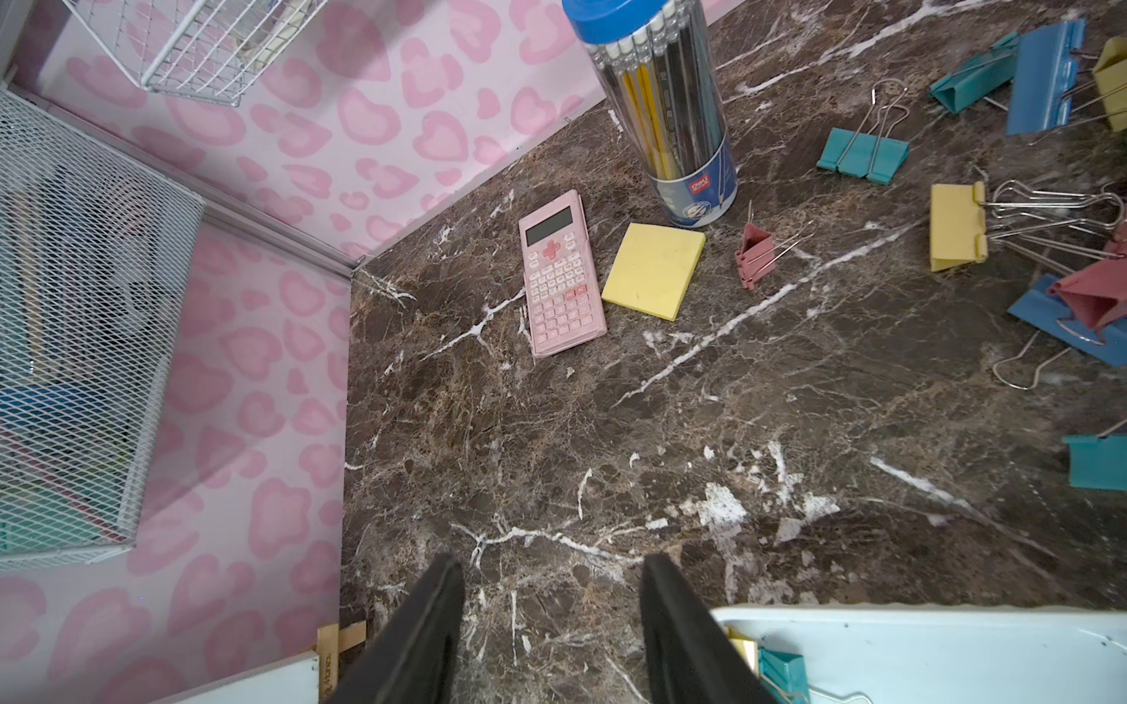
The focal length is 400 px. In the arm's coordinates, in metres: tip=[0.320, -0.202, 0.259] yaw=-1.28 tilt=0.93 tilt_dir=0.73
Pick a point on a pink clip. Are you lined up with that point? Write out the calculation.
Pink clip: at (757, 253)
Where the gripper would land if lowered straight down: (714, 522)
Gap right in the image ≈ 0.061 m
Gap up in the image ≈ 0.175 m
Image right, in the arm's axes = (cos(yaw), sin(yaw)) = (cos(-1.28), sin(-1.28)) = (0.287, -0.958)
Image up, in the arm's axes = (-sin(yaw), cos(yaw)) = (0.958, 0.287)
Move = gap right · image right + gap up · image up = 0.061 · (0.287, -0.958) + 0.175 · (0.958, 0.287) = (0.185, -0.008) m
New position = tip + move = (0.320, -0.202) + (0.185, -0.008) = (0.505, -0.210) m
Distance to move = √(0.185² + (-0.008)²) = 0.185 m
Lined up (within 0.02 m)? 0.185 ≥ 0.02, so no
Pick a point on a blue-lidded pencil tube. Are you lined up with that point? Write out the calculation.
Blue-lidded pencil tube: at (643, 37)
Where the gripper would land if lowered straight down: (714, 522)
Gap right in the image ≈ 0.025 m (as if seen from straight overhead; perspective puts the point's pixel left of the landing spot)
Gap up in the image ≈ 0.230 m
Image right, in the arm's axes = (cos(yaw), sin(yaw)) = (cos(-1.28), sin(-1.28)) = (0.287, -0.958)
Image up, in the arm's axes = (-sin(yaw), cos(yaw)) = (0.958, 0.287)
Move = gap right · image right + gap up · image up = 0.025 · (0.287, -0.958) + 0.230 · (0.958, 0.287) = (0.228, 0.042) m
New position = tip + move = (0.320, -0.202) + (0.228, 0.042) = (0.548, -0.160) m
Distance to move = √(0.228² + 0.042²) = 0.232 m
Lined up (within 0.02 m)? 0.232 ≥ 0.02, so no
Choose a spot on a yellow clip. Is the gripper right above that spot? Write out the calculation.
Yellow clip: at (957, 201)
Where the gripper would land if lowered straight down: (714, 522)
Gap right in the image ≈ 0.177 m
Gap up in the image ≈ 0.185 m
Image right, in the arm's axes = (cos(yaw), sin(yaw)) = (cos(-1.28), sin(-1.28)) = (0.287, -0.958)
Image up, in the arm's axes = (-sin(yaw), cos(yaw)) = (0.958, 0.287)
Move = gap right · image right + gap up · image up = 0.177 · (0.287, -0.958) + 0.185 · (0.958, 0.287) = (0.228, -0.116) m
New position = tip + move = (0.320, -0.202) + (0.228, -0.116) = (0.548, -0.318) m
Distance to move = √(0.228² + (-0.116)²) = 0.256 m
Lined up (within 0.02 m)? 0.256 ≥ 0.02, so no
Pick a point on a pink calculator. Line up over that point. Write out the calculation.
Pink calculator: at (561, 284)
Where the gripper would land if lowered straight down: (714, 522)
Gap right in the image ≈ -0.117 m
Gap up in the image ≈ 0.212 m
Image right, in the arm's axes = (cos(yaw), sin(yaw)) = (cos(-1.28), sin(-1.28)) = (0.287, -0.958)
Image up, in the arm's axes = (-sin(yaw), cos(yaw)) = (0.958, 0.287)
Move = gap right · image right + gap up · image up = -0.117 · (0.287, -0.958) + 0.212 · (0.958, 0.287) = (0.170, 0.173) m
New position = tip + move = (0.320, -0.202) + (0.170, 0.173) = (0.490, -0.029) m
Distance to move = √(0.170² + 0.173²) = 0.243 m
Lined up to begin with (within 0.02 m)? 0.243 ≥ 0.02, so no
